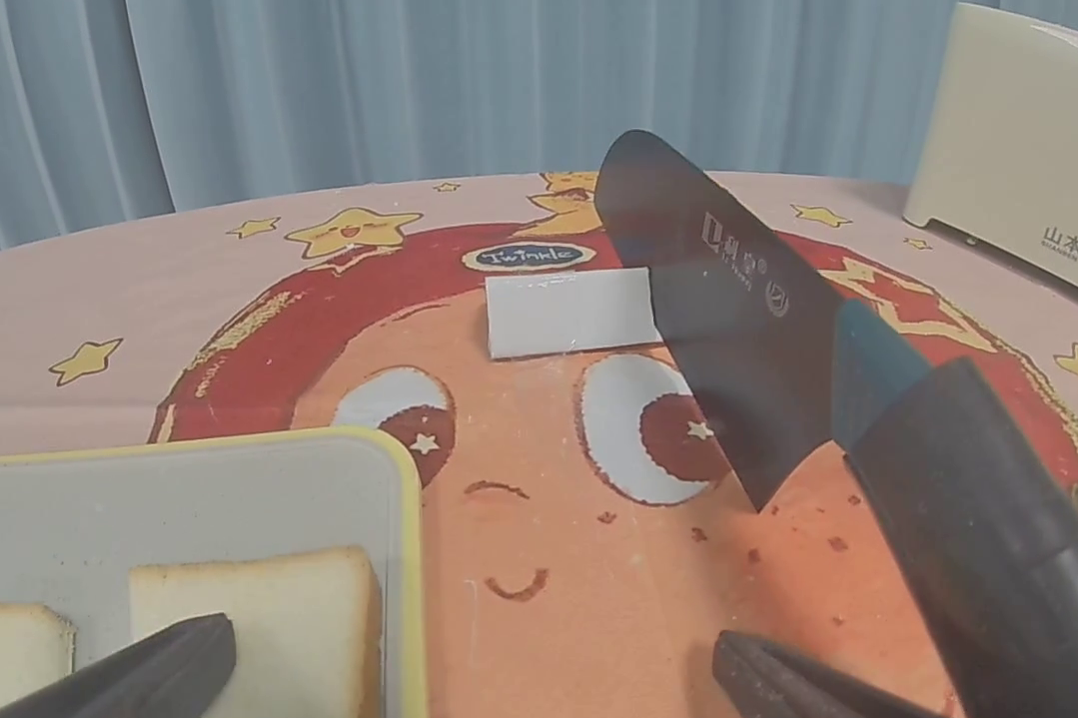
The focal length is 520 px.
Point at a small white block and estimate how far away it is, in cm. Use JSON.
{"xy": [582, 310], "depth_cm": 17.8}
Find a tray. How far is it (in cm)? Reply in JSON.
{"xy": [56, 533], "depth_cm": 12.0}
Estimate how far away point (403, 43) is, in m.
0.711
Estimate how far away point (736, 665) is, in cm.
8.4
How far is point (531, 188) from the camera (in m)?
0.354
